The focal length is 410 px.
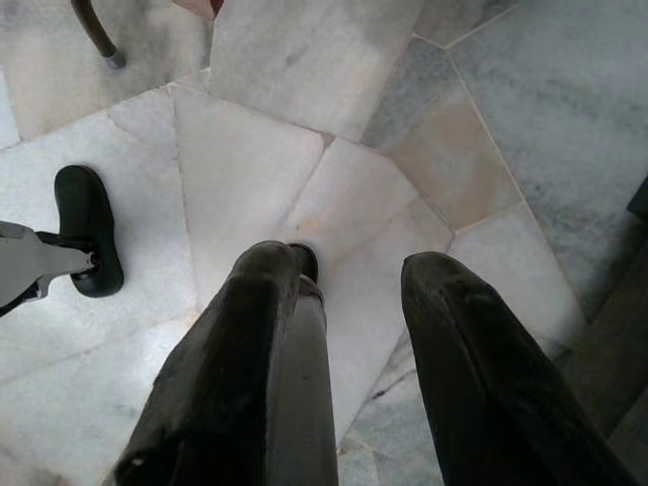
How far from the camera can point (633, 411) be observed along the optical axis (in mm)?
438

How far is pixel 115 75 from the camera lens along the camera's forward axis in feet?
1.944

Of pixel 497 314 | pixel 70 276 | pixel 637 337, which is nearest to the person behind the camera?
pixel 497 314

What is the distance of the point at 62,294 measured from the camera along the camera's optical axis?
25.11 inches

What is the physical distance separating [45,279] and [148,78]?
1.038ft

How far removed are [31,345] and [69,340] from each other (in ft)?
0.200

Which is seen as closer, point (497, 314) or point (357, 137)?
point (497, 314)

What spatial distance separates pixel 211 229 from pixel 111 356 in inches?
10.37

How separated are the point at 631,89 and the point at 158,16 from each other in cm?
70.3

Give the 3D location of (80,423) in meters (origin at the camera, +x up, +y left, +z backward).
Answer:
(-0.302, 0.393, -0.663)

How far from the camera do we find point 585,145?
614 mm

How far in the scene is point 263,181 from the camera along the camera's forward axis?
0.619 m

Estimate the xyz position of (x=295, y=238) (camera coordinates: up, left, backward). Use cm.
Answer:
(0.1, 4.0, -63.0)

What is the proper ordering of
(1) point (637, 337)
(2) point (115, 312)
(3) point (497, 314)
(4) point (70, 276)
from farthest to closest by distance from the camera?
(2) point (115, 312) → (4) point (70, 276) → (1) point (637, 337) → (3) point (497, 314)

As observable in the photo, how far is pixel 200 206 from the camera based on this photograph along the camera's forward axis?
0.622 m

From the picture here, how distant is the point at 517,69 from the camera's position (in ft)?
1.952

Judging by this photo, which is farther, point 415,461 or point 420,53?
point 415,461

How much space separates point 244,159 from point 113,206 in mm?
213

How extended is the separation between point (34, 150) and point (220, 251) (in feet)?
1.040

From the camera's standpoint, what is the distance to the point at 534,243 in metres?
0.639

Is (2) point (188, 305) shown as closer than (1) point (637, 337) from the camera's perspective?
No

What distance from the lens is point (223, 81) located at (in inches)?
23.46

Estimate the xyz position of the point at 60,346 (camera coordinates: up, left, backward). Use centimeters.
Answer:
(-17.2, 41.6, -64.7)
